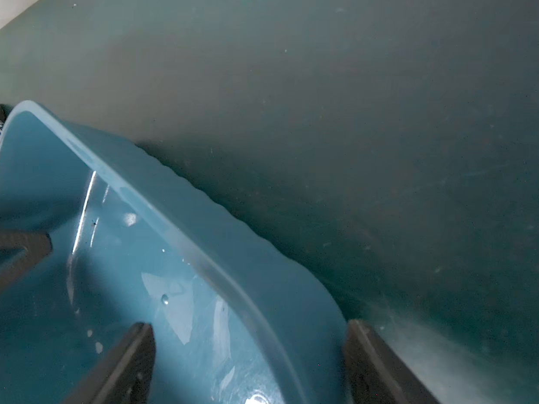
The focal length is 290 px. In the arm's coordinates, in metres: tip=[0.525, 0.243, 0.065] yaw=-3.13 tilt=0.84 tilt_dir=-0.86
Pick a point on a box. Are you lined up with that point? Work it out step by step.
Box: pixel (178, 283)
Spot straight below the gripper: (241, 344)
Error right in the image: about -0.078 m
Error up in the image: about 0.002 m
Image right, in the arm's axes = (cos(yaw), sin(yaw)) = (cos(-3.13), sin(-3.13)) = (-1.000, -0.012)
Image up, in the arm's axes = (-sin(yaw), cos(yaw)) = (0.012, -1.000)
Move = error right * image right + error up * image up = -0.078 * (-1.000, -0.012) + 0.002 * (0.012, -1.000) = (0.078, -0.001) m
Target = tip + move = (0.525, 0.243) + (0.078, -0.001) = (0.603, 0.242) m
Length of the move = sqrt(0.078^2 + (-0.001)^2) = 0.078 m
Lined up (within 0.02 m)? 0.078 >= 0.02, so no
